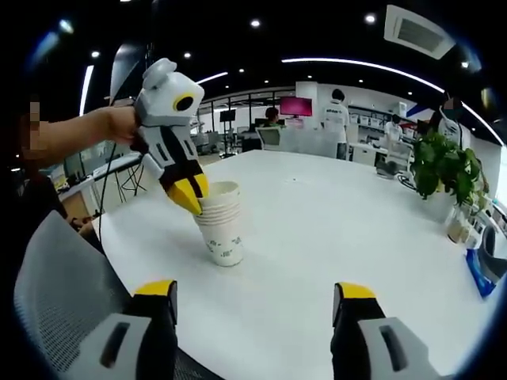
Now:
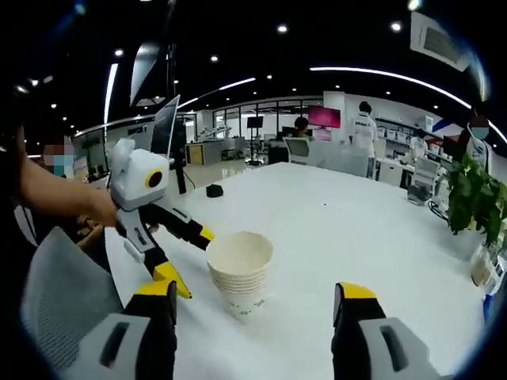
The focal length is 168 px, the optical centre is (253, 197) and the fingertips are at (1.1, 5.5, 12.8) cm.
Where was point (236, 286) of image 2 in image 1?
[216, 220]
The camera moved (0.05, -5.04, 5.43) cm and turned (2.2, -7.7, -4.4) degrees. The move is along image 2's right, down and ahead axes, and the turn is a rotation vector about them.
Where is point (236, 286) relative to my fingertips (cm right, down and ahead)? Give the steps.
Match in image 1: (216, 220)
Lens distortion: too large to triangulate
Depth by eye ~ 15.4 cm
Right of the camera ~ -1.7 cm
Down from the camera ~ 9.1 cm
From the fingertips = (right, down, depth) - fingertips = (-1.7, 9.1, 15.4) - (1.1, 5.5, 12.8) = (-2.8, 3.6, 2.6) cm
Is that point where the fingertips would close? no
